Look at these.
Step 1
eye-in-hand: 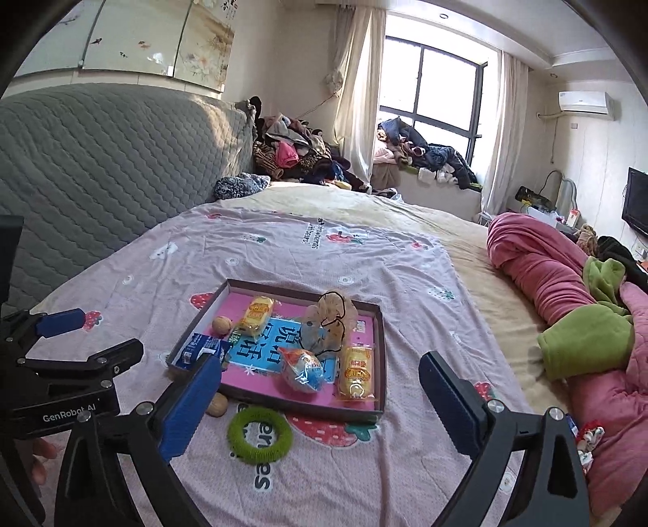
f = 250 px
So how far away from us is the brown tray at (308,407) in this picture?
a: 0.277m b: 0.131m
a
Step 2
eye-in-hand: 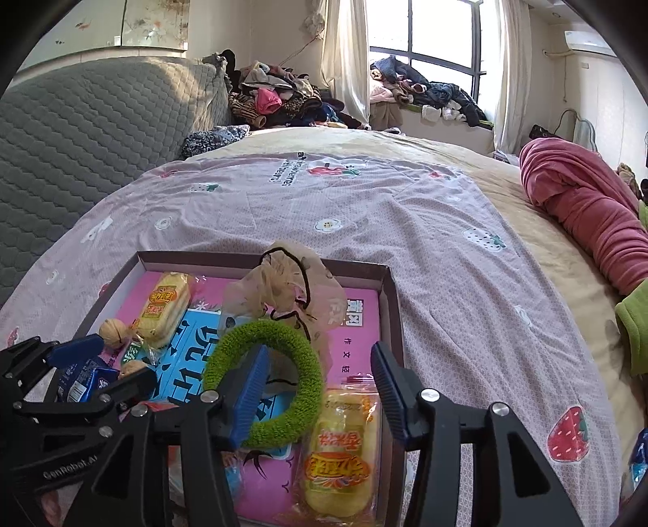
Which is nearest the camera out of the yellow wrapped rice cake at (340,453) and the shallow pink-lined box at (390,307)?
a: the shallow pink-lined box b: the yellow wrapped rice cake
b
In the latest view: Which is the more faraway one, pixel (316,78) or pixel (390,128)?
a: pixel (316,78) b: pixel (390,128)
b
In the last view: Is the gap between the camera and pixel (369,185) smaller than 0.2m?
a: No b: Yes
a
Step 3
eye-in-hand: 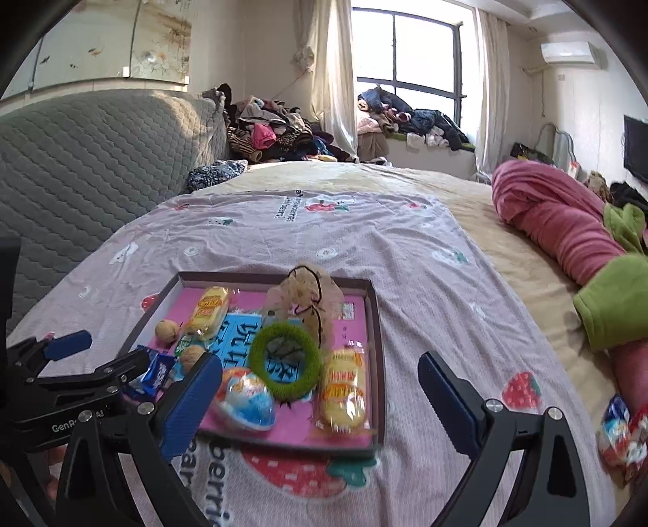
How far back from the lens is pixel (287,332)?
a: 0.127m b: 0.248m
b
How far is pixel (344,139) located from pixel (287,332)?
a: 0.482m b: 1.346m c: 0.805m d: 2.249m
d
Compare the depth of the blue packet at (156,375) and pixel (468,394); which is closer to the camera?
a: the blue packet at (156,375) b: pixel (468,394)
b
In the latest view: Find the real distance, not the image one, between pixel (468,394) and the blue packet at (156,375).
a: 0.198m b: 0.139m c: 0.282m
c
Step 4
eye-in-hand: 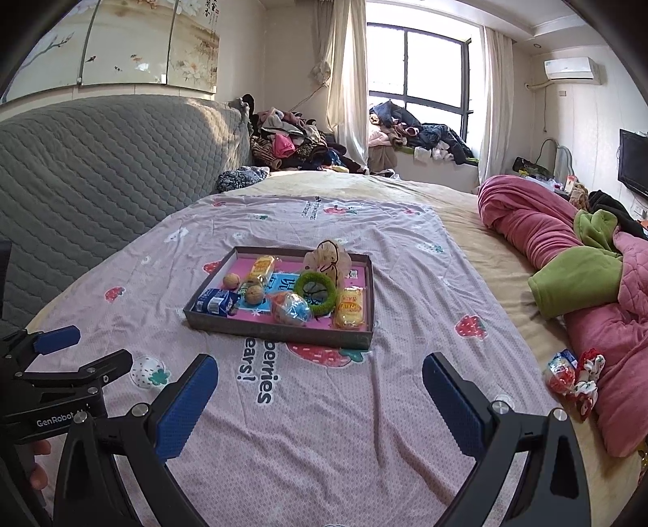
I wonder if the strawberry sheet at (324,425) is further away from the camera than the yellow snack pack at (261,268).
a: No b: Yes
a
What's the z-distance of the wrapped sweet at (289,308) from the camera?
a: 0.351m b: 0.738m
a
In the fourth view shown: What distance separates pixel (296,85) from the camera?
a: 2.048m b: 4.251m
a
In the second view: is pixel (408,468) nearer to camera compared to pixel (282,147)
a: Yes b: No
a
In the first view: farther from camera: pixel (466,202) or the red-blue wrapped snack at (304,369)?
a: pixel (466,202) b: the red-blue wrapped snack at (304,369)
a
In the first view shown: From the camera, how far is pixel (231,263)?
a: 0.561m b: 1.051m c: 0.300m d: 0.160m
a
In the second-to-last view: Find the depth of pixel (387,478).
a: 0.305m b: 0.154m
b
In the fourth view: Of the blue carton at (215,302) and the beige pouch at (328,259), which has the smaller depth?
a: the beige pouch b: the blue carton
b
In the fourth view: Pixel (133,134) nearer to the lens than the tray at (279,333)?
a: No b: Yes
a
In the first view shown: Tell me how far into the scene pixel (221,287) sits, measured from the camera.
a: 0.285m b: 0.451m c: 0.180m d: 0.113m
b
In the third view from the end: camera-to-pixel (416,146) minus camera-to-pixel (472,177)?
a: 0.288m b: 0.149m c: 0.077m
a
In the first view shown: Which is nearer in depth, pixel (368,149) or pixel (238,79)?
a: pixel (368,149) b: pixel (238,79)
b
